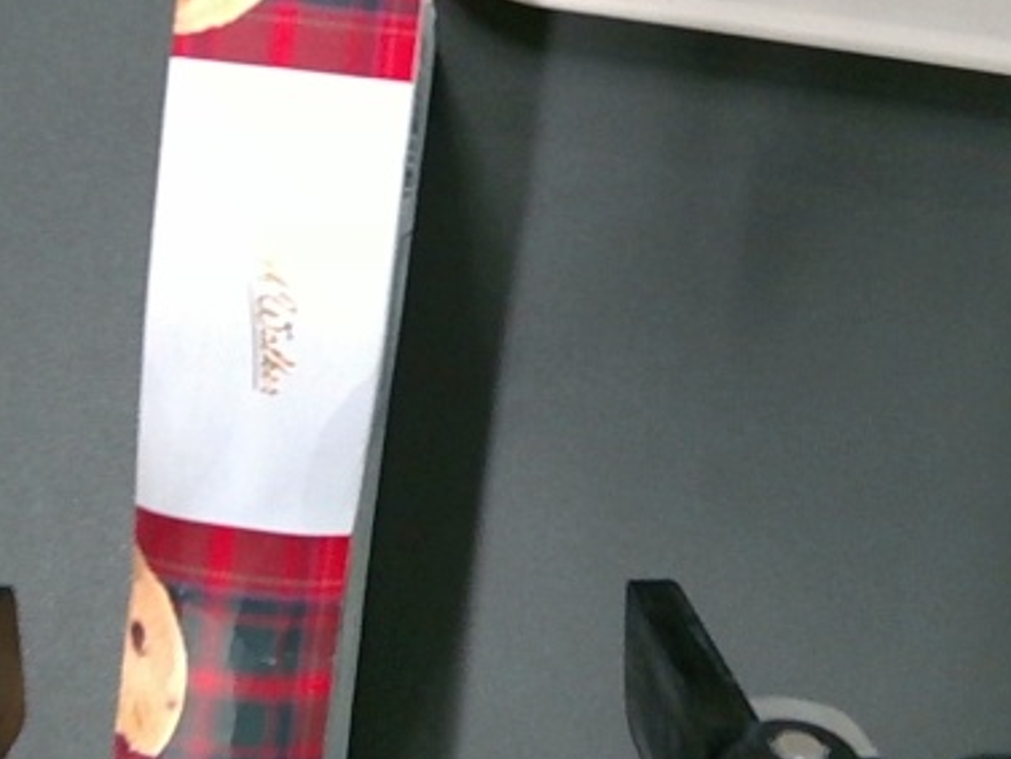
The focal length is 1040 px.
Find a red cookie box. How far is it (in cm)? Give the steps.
Position in the image: (258, 454)
Endpoints: (140, 405), (378, 428)
Size in the image = √((378 - 140)² + (428 - 405)²) = 239 px
Real size ≈ 3.8 cm
Distance from the camera = focal length · real size / size in the image = 1040 · 3.8 / 239 = 16.5 cm
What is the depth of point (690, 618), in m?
0.131
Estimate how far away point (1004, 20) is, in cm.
22.6
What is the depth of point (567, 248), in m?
0.242
